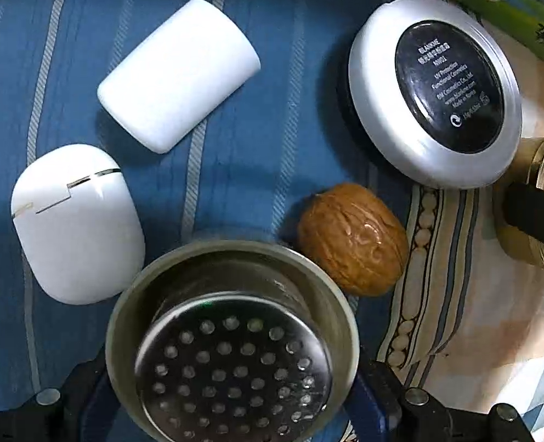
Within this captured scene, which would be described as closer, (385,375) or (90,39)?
(385,375)

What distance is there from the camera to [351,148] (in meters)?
0.14

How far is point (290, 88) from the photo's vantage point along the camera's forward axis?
0.447 feet

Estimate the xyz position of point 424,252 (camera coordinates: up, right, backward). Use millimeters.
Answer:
(-15, 77, -159)

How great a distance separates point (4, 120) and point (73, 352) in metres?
0.12

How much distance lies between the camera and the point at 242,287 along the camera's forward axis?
73mm

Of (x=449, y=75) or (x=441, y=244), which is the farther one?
(x=441, y=244)

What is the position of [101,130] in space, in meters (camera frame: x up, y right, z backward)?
(0.039, -0.070, -0.124)

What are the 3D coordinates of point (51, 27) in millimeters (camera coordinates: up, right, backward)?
(91, -95, -111)

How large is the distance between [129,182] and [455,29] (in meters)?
0.16

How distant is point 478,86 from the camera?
11.9cm

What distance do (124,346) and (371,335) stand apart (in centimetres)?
12.3

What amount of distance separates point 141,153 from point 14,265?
82 millimetres

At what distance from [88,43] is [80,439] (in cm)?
14.8

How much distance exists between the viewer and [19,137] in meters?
0.12

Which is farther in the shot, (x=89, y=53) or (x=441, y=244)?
(x=441, y=244)

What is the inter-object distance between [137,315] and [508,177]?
18.2 cm

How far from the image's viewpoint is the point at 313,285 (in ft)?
0.30

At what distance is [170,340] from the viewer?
6.9cm

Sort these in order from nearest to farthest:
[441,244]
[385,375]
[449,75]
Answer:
[385,375] < [449,75] < [441,244]

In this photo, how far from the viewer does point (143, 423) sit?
7.9 centimetres

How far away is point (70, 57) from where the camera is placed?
0.12 metres

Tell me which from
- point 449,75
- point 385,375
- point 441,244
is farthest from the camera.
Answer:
point 441,244
